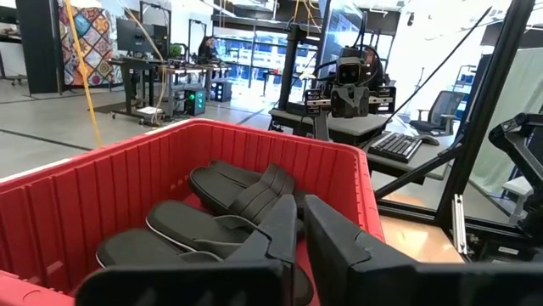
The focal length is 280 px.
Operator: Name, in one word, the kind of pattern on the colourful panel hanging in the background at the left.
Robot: Geometric
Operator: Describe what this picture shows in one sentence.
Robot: A dark gripper reaches into a red plastic bin holding dark slide sandals, with a workspace of desks, computers and equipment behind it.
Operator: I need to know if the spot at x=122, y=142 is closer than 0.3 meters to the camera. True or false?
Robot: false
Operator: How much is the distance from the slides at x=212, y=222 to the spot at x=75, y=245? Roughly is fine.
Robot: Somewhere around 0.20 meters.
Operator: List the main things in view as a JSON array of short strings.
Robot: ["gripper fingers", "sandals", "red bin", "keyboard", "office chair", "desks", "monitor", "black metal frame", "person"]
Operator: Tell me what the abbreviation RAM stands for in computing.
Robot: Random access memory
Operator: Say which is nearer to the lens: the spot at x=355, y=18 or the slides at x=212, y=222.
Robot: The closer one is the slides at x=212, y=222.
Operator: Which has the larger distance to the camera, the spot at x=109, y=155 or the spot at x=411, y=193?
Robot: The spot at x=411, y=193.
